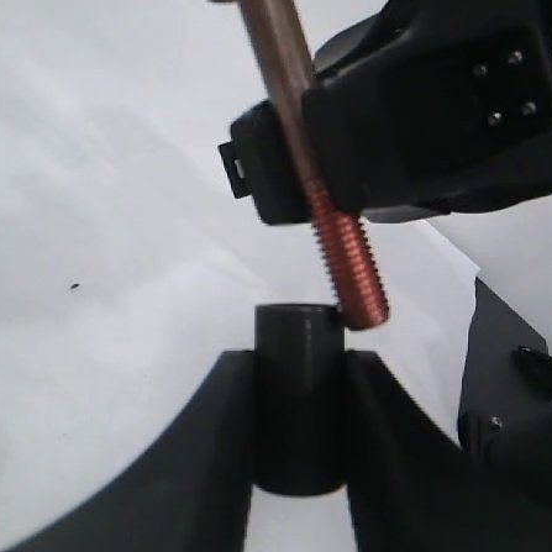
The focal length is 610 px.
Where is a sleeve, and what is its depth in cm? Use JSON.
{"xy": [299, 416], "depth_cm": 10.2}
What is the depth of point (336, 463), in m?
0.104
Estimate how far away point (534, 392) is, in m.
0.554
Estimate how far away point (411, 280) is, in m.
0.547
